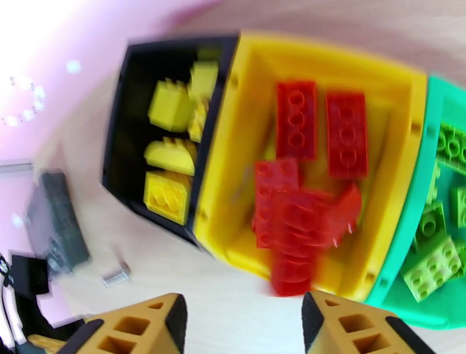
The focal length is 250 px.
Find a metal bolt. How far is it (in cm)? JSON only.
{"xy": [120, 275], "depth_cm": 31.1}
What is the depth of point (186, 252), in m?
0.274
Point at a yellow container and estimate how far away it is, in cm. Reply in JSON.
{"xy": [394, 87], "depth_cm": 12.1}
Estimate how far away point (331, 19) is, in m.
0.178
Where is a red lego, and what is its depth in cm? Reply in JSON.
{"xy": [296, 101], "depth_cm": 18.1}
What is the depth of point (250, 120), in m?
0.166
